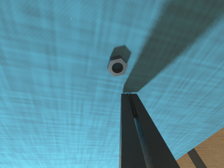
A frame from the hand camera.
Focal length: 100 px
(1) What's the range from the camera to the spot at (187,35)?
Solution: ~8.6 cm
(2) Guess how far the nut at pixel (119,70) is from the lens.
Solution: ~9.5 cm
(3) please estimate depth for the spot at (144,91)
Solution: ~11.8 cm
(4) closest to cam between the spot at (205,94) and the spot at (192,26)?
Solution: The spot at (192,26)
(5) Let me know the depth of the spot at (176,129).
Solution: ~17.0 cm
